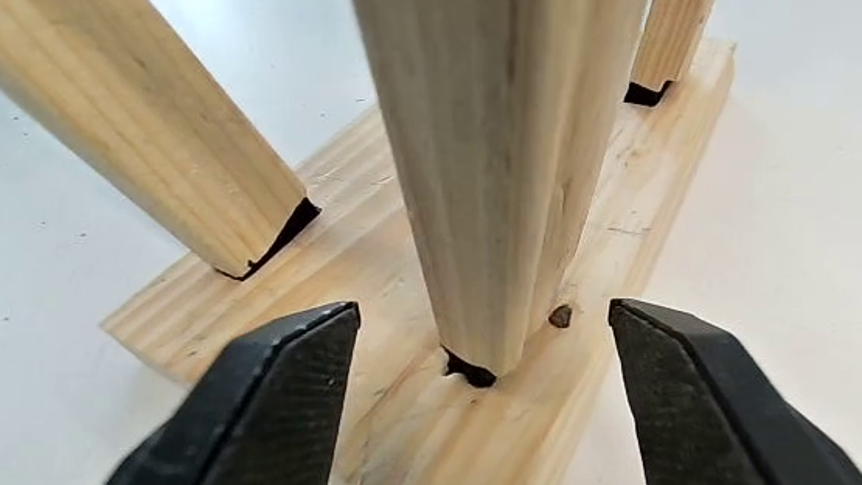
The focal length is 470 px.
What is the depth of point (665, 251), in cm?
17.5
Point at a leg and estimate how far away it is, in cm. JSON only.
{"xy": [69, 34], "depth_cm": 10.6}
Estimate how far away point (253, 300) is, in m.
0.150
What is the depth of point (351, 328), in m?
0.100
